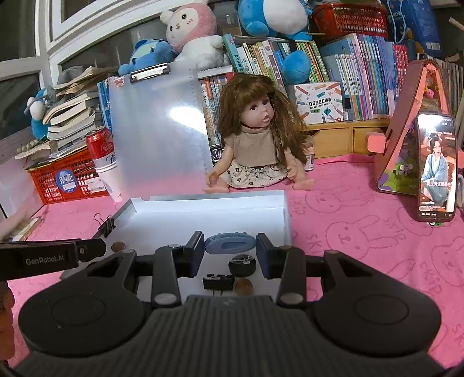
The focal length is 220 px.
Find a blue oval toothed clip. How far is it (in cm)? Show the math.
Position in the image: (235, 242)
Edge pixels: (229, 232), (231, 253)
Size in the image = sqrt((231 - 229)^2 + (253 - 232)^2) = 21 px
Physical size ≈ 1.5 cm
Depth = focal length * physical size / size in the image = 220 * 1.5 / 21 = 15.7 cm
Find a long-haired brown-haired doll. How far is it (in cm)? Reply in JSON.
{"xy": [260, 125], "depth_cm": 39.0}
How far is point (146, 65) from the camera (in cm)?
45.5
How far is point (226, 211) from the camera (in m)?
0.362
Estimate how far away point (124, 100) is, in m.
0.443
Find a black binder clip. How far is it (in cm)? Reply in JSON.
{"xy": [107, 225], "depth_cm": 32.9}
